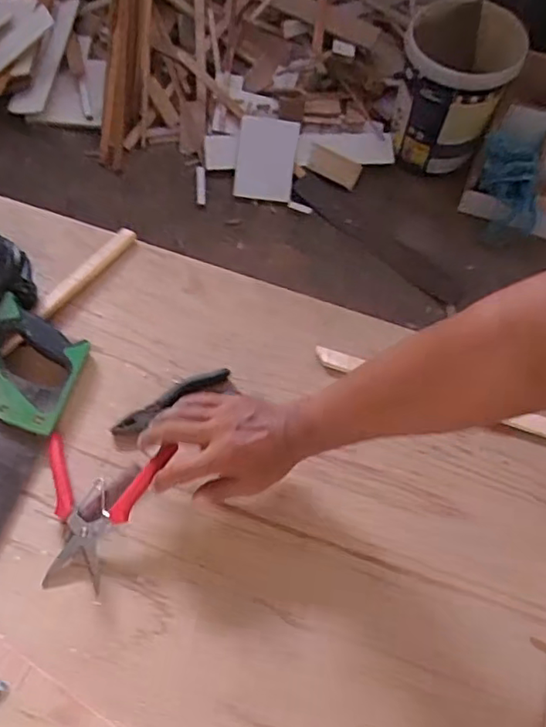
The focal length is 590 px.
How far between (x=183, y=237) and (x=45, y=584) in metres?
1.176

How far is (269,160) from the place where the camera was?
1707 millimetres

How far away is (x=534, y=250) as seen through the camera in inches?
66.02

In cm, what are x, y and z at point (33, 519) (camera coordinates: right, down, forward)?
(-25.1, 16.4, 60.0)

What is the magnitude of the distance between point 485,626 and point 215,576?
0.273 meters

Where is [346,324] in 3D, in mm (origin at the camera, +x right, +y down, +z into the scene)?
(86, -45, 728)

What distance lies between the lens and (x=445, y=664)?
567 millimetres

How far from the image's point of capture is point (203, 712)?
53.5cm

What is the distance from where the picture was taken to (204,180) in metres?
1.699

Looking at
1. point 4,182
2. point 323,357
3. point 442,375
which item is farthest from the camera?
point 4,182

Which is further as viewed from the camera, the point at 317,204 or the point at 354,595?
the point at 317,204

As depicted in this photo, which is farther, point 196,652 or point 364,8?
point 364,8

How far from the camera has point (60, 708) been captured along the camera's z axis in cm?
40.0

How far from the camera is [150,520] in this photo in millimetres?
610

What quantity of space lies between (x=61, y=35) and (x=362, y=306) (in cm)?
115.5

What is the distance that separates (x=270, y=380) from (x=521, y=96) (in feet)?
4.092

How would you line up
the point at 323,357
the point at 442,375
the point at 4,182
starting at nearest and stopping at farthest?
1. the point at 442,375
2. the point at 323,357
3. the point at 4,182

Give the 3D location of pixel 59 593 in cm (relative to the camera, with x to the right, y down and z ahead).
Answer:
(-21.5, 23.1, 57.0)

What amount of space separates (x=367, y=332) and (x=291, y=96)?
1.247 metres

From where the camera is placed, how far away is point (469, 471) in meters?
0.658

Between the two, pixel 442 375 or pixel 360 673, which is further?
pixel 360 673

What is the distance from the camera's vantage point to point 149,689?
538 millimetres

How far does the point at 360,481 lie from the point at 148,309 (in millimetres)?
326
